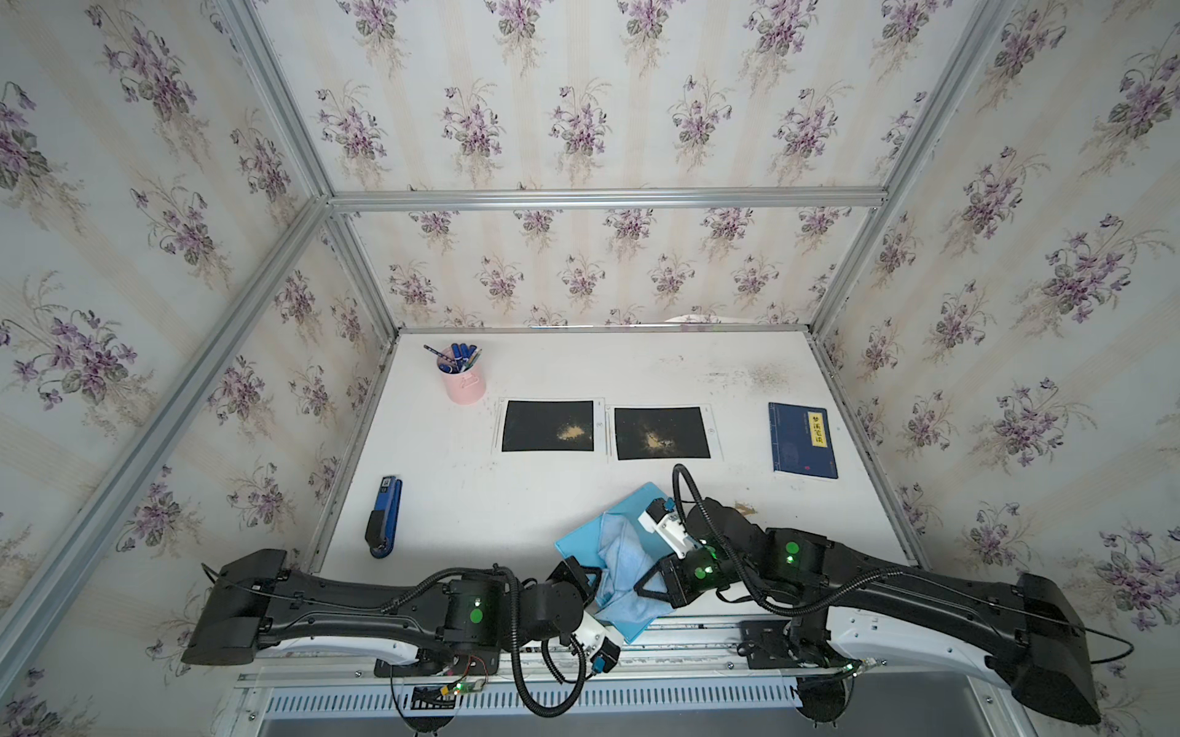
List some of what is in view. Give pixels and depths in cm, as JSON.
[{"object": "dark blue book", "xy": [802, 444], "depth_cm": 100.3}, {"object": "pink pen cup", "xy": [466, 386], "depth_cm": 101.9}, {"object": "small green circuit board", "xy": [461, 688], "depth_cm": 71.2}]
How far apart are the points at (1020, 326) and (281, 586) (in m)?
1.08
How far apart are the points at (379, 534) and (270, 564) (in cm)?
37.0
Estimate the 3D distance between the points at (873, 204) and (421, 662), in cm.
120.1
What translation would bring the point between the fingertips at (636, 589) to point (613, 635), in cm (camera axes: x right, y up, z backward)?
-3.9, -3.7, 6.2
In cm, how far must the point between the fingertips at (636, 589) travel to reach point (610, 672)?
12.2
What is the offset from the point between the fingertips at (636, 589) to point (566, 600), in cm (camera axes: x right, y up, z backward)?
-10.1, 6.2, 15.8
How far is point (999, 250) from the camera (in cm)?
76.9
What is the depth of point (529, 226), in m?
1.06
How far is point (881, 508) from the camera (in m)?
0.92
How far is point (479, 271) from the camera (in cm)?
114.5
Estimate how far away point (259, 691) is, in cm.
71.5
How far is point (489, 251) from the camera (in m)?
1.11
